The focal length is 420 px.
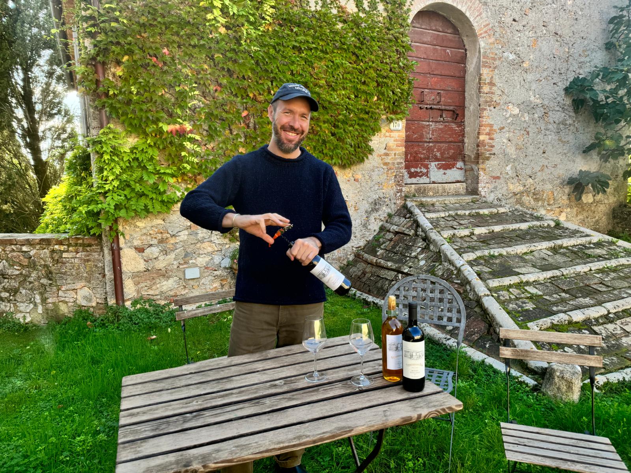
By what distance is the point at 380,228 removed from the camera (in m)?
6.46

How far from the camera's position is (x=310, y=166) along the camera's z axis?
8.18 feet

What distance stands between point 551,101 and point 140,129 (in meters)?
7.19

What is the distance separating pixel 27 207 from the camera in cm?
862

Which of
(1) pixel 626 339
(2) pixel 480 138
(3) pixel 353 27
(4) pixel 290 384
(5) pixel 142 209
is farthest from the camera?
(2) pixel 480 138

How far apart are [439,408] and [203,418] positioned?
2.94 ft

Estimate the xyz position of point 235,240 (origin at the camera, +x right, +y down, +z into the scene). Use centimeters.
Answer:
(-103, 5, 541)

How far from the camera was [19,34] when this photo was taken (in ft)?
28.7

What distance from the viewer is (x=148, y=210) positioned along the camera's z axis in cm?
485

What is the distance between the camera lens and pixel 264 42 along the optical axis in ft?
17.1

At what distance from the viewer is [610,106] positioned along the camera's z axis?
7609 mm

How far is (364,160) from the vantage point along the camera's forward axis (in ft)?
20.4

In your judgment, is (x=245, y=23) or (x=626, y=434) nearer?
(x=626, y=434)

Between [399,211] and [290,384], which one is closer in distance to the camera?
[290,384]

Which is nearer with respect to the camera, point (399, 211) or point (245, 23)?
point (245, 23)

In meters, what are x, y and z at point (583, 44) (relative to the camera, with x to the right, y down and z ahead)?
(5.07, -3.63, 7.89)

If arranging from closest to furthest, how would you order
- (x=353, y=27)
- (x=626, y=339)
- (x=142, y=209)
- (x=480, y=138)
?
(x=626, y=339) → (x=142, y=209) → (x=353, y=27) → (x=480, y=138)

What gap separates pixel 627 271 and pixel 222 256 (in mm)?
5030

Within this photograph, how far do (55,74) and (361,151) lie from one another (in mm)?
7553

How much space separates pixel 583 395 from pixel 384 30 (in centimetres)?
528

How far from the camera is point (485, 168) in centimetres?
728

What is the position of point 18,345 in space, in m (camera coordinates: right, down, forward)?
(-3.05, 1.12, 4.28)

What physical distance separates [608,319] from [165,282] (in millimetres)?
4823
